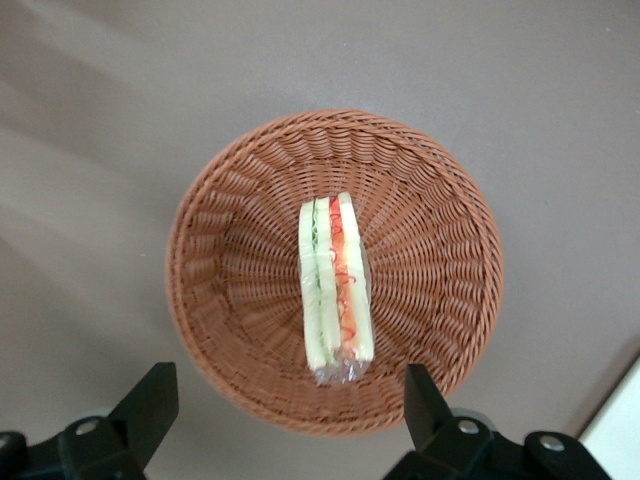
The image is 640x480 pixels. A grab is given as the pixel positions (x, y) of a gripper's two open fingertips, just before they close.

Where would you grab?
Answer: [[288, 289], [379, 270]]

